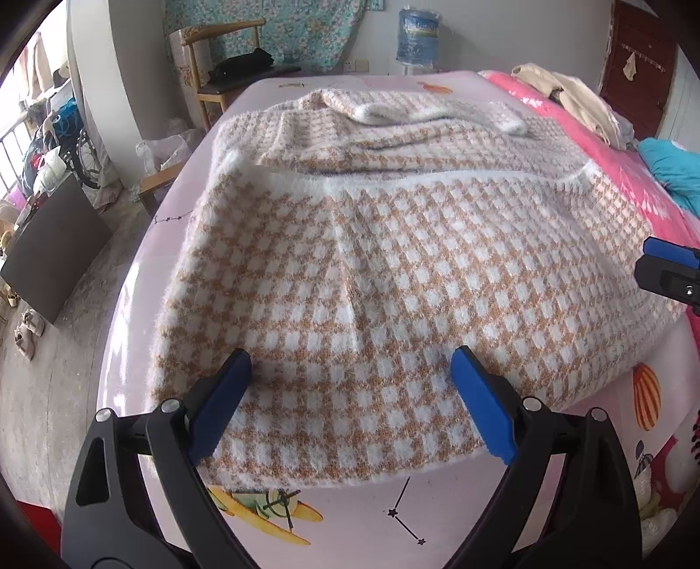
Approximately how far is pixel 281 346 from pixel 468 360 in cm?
8.1

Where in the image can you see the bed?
[359, 516]

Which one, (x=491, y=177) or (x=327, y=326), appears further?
(x=491, y=177)

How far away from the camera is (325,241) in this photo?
149mm

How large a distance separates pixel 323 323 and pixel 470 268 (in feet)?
0.255

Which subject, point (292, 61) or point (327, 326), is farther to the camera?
point (292, 61)

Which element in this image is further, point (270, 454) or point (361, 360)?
point (361, 360)

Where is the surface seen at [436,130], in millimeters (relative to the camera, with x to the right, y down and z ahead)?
(75, -132, 203)

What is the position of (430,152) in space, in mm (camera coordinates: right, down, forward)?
(61, -98, 184)

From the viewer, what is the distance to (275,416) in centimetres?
10.0

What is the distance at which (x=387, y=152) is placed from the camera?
0.625ft

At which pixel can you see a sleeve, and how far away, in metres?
[419,114], 0.224 metres

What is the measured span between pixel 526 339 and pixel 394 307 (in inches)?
2.60

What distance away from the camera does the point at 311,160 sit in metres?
0.179

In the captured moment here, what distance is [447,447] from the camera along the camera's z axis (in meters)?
0.091

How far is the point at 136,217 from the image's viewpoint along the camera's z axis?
925mm

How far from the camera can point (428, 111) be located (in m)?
0.224

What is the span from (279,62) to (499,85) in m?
1.329

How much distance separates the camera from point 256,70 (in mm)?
855
